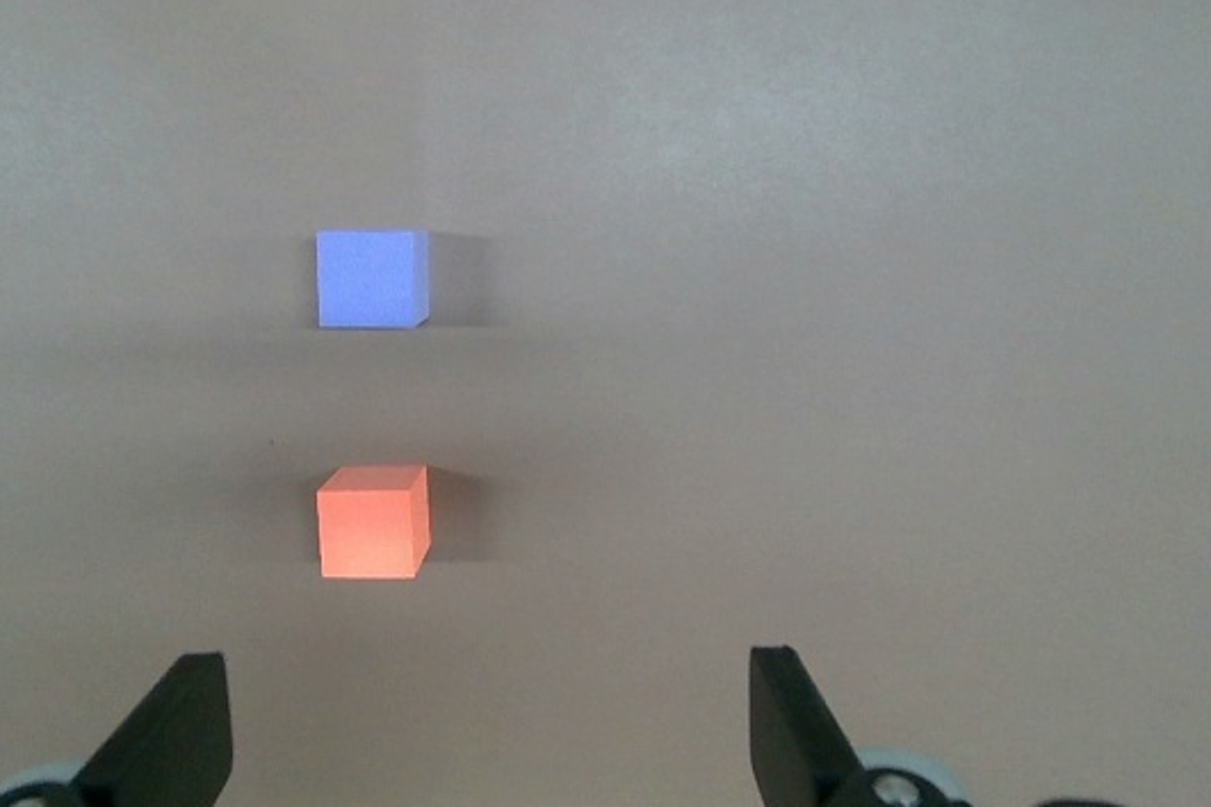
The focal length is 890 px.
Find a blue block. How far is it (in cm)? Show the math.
Position in the image: (372, 272)
Endpoints: (372, 231), (372, 327)
Span in pixels = 327 - 231 = 96 px
Physical span ≈ 5.9 cm
Depth = focal length * physical span / span in pixels = 890 * 5.9 / 96 = 54.7 cm
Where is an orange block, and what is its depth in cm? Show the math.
Position in the image: (372, 509)
Endpoints: (374, 466), (374, 577)
Span in pixels = 577 - 466 = 111 px
Physical span ≈ 7.6 cm
Depth = focal length * physical span / span in pixels = 890 * 7.6 / 111 = 60.9 cm
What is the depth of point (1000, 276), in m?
0.592
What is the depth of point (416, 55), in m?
0.589
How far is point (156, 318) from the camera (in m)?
0.624
